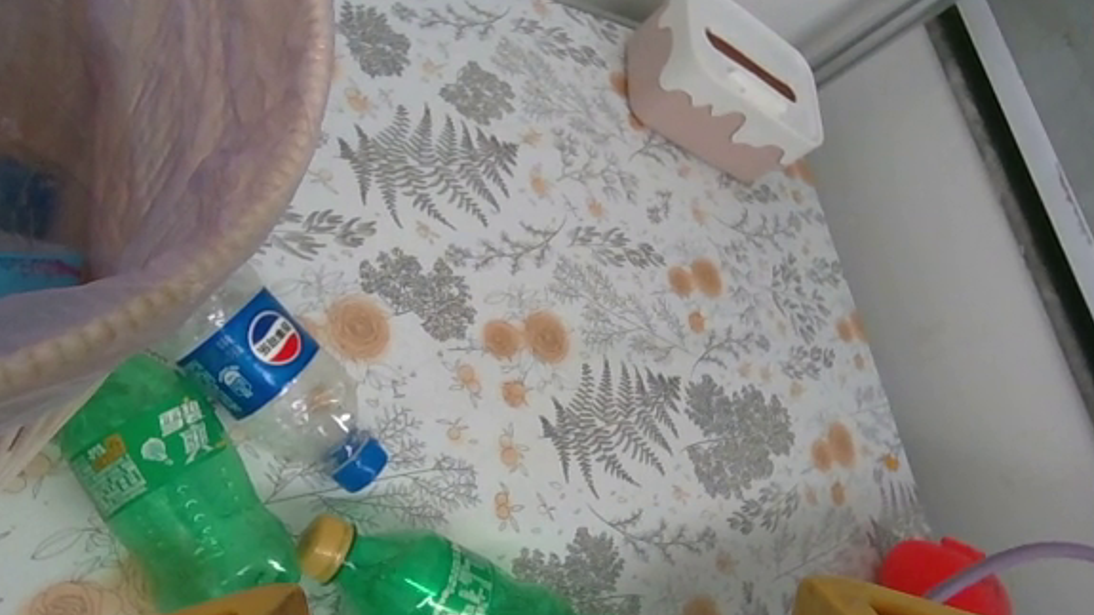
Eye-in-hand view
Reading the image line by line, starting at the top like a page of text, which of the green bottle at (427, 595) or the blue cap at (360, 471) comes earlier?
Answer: the blue cap
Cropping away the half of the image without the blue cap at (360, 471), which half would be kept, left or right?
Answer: left
